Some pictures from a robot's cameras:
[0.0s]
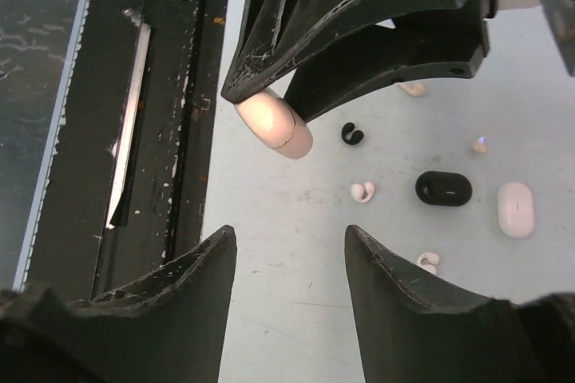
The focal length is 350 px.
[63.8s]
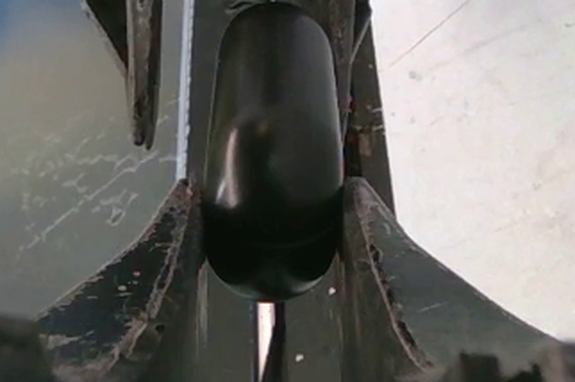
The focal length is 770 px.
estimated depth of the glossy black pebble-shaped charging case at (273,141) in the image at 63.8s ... 13.0 centimetres.
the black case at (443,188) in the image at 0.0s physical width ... 3.8 centimetres.
